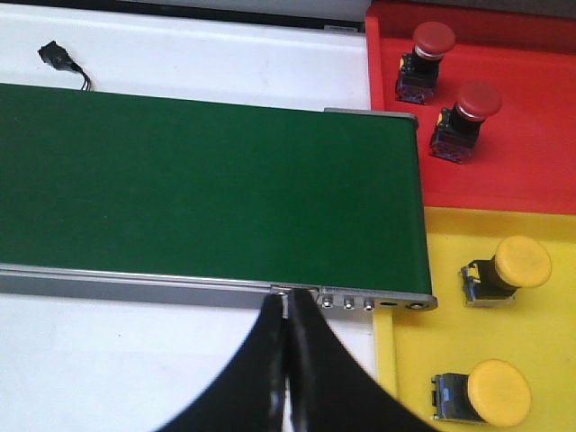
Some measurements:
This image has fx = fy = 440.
1. What is the depth separation between pixel column 499, row 403 and pixel column 195, row 98, the farther of the two?
by 19.1 centimetres
2. What is the depth separation between pixel column 32, row 392 and pixel column 548, row 145, the farther of the two?
by 13.0 centimetres
3. What is the depth separation between pixel column 331, row 298 and pixel column 471, row 301, the farther of the two?
by 5.2 centimetres
4. What's the 3D distance pixel column 331, row 298 to pixel column 499, row 403?
Estimated: 11.5 centimetres.
5. Estimate how far pixel column 128, row 138 lies from pixel column 471, row 301 in the physical scene.
29.7 centimetres or so.
